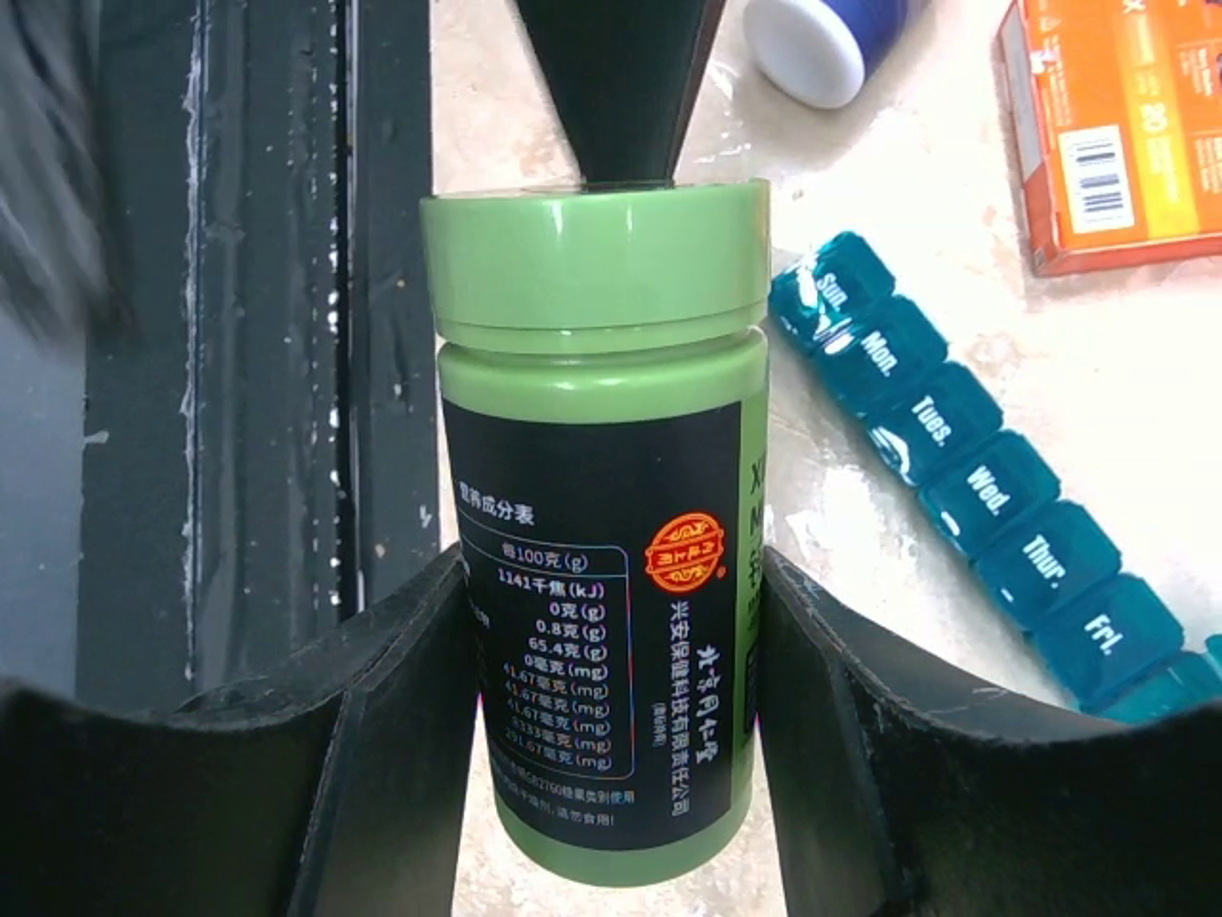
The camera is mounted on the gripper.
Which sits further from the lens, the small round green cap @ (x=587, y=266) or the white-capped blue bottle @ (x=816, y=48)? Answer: The more distant is the white-capped blue bottle.
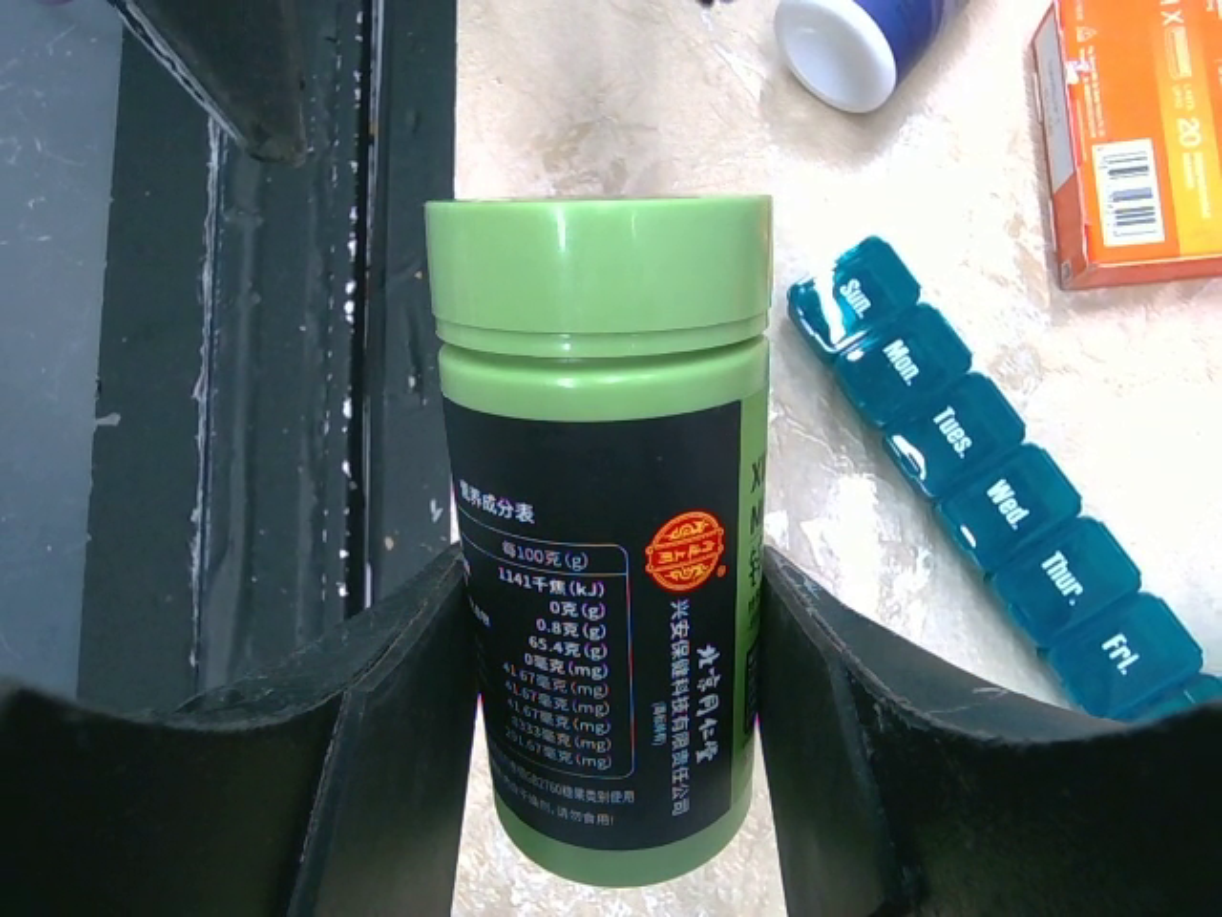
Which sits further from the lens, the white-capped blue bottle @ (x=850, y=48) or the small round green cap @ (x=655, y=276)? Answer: The more distant is the white-capped blue bottle.
